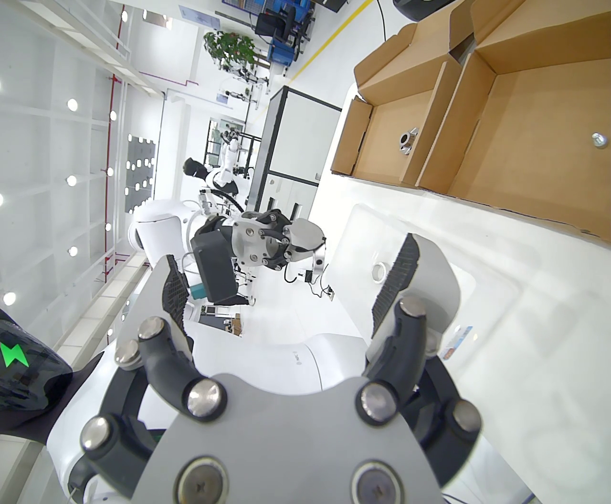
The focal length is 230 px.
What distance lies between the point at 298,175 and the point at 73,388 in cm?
101.8

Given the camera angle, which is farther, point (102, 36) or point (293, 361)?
point (102, 36)

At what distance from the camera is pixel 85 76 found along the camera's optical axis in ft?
12.877

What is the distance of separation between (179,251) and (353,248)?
438mm

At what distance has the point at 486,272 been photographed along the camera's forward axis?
0.309m

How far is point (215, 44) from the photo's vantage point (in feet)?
12.717

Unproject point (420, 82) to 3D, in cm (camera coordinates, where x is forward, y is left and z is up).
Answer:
(44.7, -26.9, 33.7)

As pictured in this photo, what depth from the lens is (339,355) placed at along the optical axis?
0.490 m

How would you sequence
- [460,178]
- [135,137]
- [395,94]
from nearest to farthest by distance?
1. [460,178]
2. [395,94]
3. [135,137]

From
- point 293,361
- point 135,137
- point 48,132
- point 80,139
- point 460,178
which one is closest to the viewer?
point 460,178

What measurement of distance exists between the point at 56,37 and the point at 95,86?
1286 millimetres

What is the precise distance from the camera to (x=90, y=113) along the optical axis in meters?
4.286

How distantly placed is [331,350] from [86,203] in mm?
6152

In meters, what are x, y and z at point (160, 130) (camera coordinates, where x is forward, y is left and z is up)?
(5.527, 3.202, 2.807)

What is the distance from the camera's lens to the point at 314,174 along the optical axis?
1.124m

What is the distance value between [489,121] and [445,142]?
74mm

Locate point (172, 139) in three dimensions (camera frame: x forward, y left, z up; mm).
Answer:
(5537, 2907, 2577)

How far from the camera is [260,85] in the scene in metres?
5.036

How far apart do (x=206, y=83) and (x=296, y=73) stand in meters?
2.600

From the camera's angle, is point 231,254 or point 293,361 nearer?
point 231,254

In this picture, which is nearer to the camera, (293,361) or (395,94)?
(293,361)

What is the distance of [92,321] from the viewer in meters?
4.854

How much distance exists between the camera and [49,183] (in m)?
3.677
